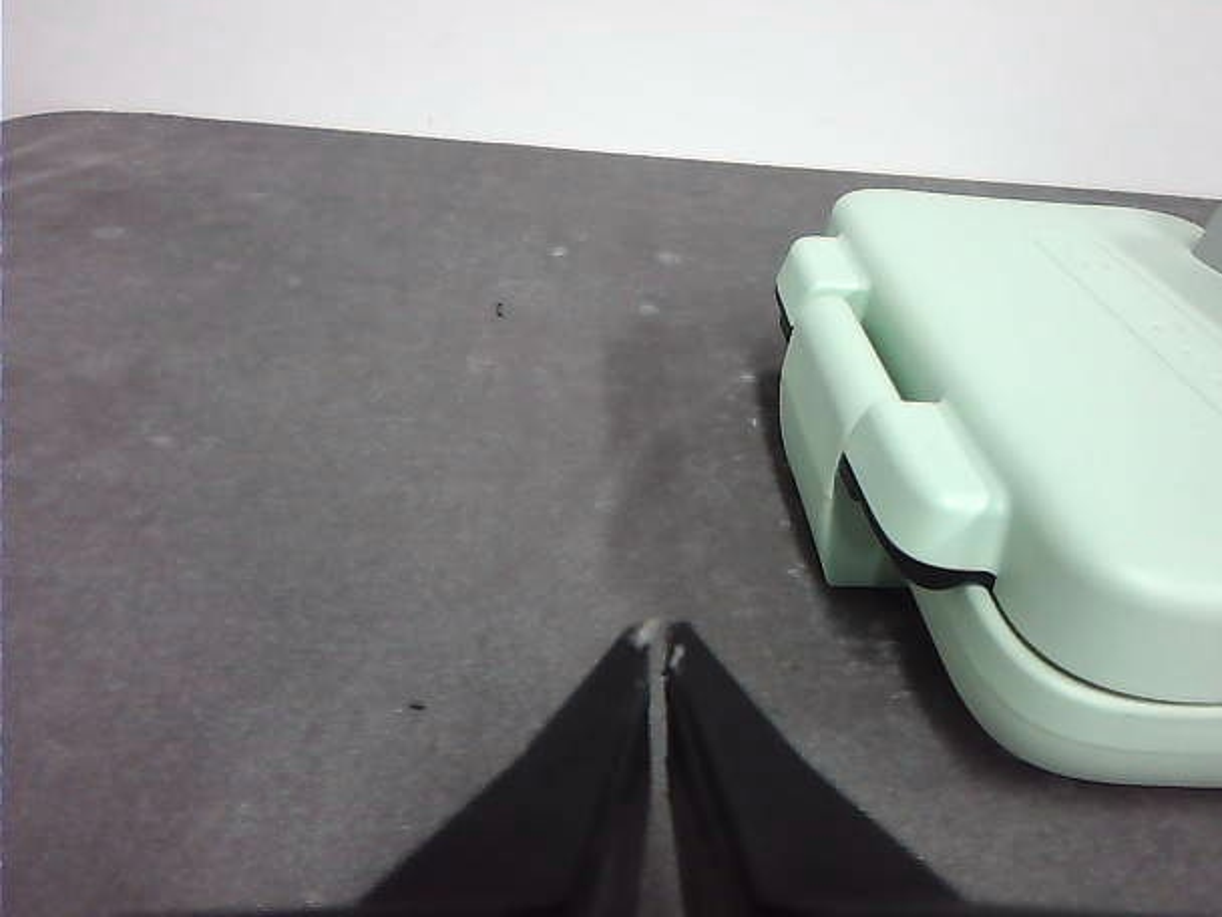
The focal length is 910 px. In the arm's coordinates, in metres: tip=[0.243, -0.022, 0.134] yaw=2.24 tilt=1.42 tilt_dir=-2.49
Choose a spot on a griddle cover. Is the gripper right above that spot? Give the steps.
Griddle cover: at (1086, 415)
Spot straight below the gripper: below the image
Error right in the image ≈ 0.114 m
Error up in the image ≈ 0.120 m
Image right, in the arm's axes = (cos(yaw), sin(yaw)) = (cos(2.24), sin(2.24)) = (-0.620, 0.784)
Image up, in the arm's axes = (-sin(yaw), cos(yaw)) = (-0.784, -0.620)
Move = error right · image right + error up · image up = 0.114 · (-0.620, 0.784) + 0.120 · (-0.784, -0.620) = (-0.165, 0.015) m
New position = tip + move = (0.243, -0.022) + (-0.165, 0.015) = (0.078, -0.007) m
Length of the move = √((-0.165)² + 0.015²) = 0.166 m
Lined up (within 0.02 m)? 0.166 ≥ 0.02, so no
